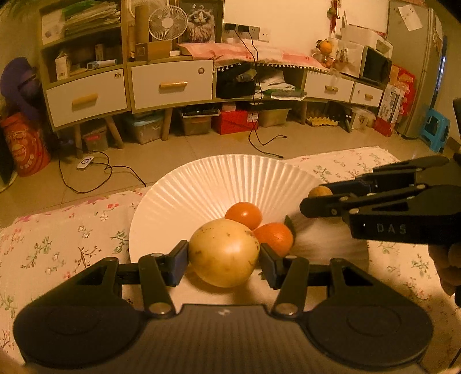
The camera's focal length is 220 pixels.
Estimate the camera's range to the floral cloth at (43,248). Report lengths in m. 0.172
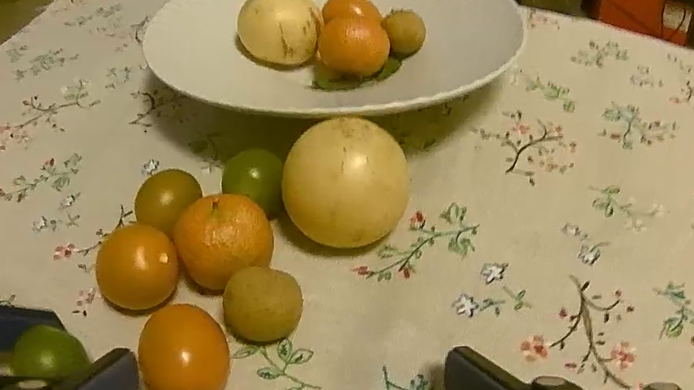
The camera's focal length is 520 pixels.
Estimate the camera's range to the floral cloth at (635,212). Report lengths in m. 0.196
